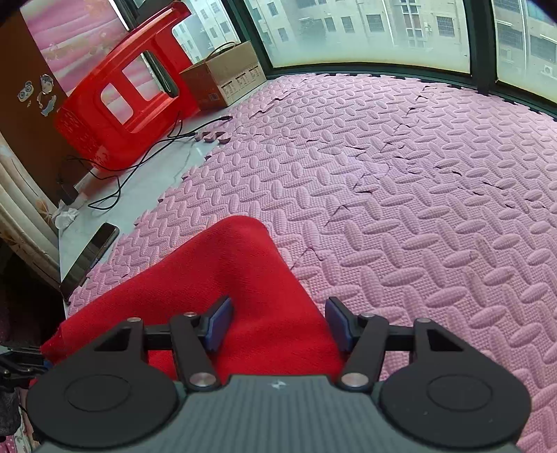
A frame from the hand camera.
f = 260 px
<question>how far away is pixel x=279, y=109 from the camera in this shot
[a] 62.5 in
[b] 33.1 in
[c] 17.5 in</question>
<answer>[c] 17.5 in</answer>
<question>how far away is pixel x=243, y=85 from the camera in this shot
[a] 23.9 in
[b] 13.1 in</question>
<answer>[a] 23.9 in</answer>
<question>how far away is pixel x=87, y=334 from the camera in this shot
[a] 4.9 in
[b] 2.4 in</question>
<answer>[a] 4.9 in</answer>
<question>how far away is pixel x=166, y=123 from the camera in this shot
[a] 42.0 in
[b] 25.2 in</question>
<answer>[b] 25.2 in</answer>
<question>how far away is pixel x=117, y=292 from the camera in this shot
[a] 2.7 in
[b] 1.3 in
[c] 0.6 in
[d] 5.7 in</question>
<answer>[d] 5.7 in</answer>
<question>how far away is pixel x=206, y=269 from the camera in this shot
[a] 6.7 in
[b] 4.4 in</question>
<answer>[a] 6.7 in</answer>
